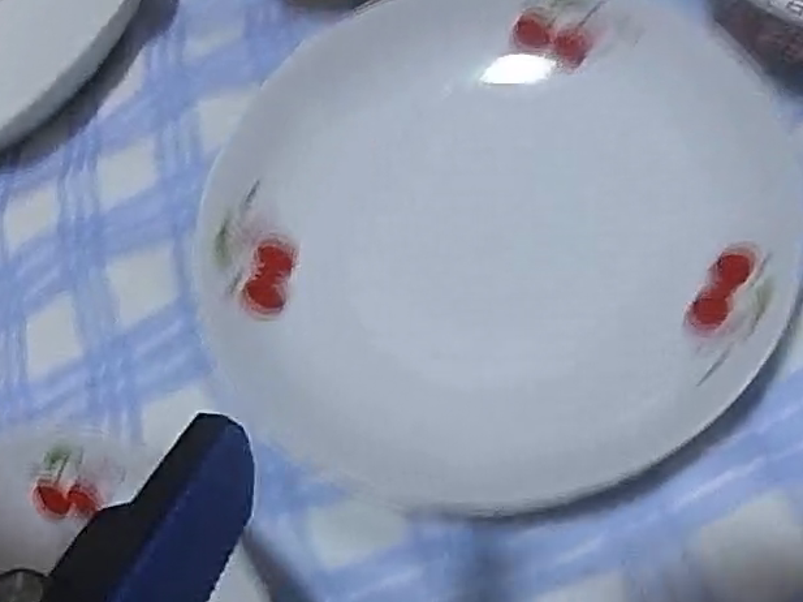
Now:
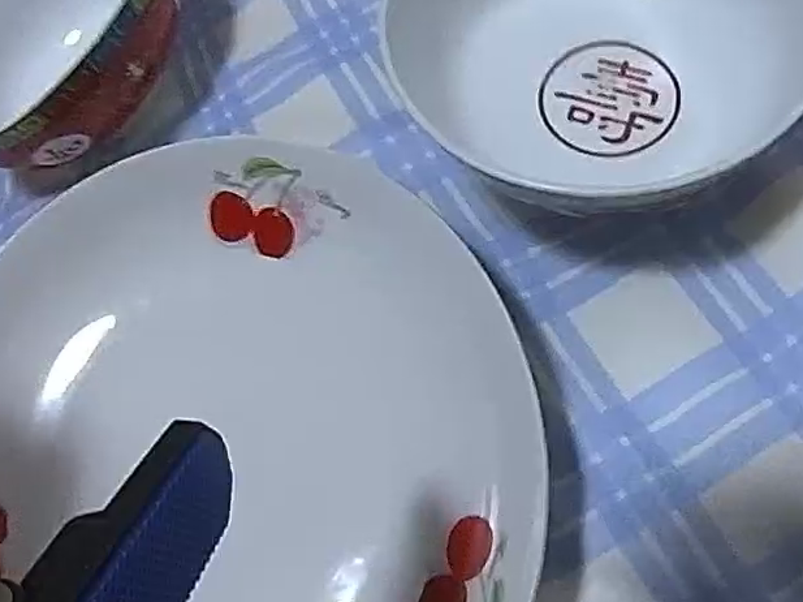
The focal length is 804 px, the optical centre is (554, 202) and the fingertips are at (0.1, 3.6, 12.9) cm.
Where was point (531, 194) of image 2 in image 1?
[790, 33]
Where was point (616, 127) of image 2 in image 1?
out of view
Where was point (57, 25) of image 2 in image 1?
out of view
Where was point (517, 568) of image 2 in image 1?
[782, 274]
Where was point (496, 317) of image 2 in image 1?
[764, 120]
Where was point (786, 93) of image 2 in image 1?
out of view
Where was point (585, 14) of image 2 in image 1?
out of view
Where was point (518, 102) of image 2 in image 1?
out of view
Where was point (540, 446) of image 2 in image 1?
[802, 199]
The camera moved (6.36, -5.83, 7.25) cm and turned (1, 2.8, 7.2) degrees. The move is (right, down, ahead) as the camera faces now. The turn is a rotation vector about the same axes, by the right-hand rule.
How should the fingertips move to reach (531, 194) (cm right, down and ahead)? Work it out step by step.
In image 1: (790, 33)
Lens distortion: too large to triangulate
Depth by eye ≈ 17.3 cm
Right of the camera = (x - centre x) * depth / focal length = (531 - 554) * 17.3 / 804 = -0.5 cm
Down from the camera = (y - centre y) * depth / focal length = (194 - 202) * 17.3 / 804 = -0.2 cm
From the fingertips = (right, down, depth) - fingertips = (-0.5, -0.2, 17.3) - (0.1, 3.6, 12.9) = (-0.6, -3.8, 4.4) cm
Between the fingers? no
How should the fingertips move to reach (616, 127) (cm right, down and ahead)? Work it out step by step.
In image 1: out of view, so can't triangulate
Depth by eye ≈ 22.7 cm
Right of the camera = (x - centre x) * depth / focal length = (616 - 554) * 22.7 / 804 = 1.8 cm
Down from the camera = (y - centre y) * depth / focal length = (127 - 202) * 22.7 / 804 = -2.1 cm
From the fingertips = (right, down, depth) - fingertips = (1.8, -2.1, 22.7) - (0.1, 3.6, 12.9) = (1.7, -5.7, 9.8) cm
Between the fingers? no
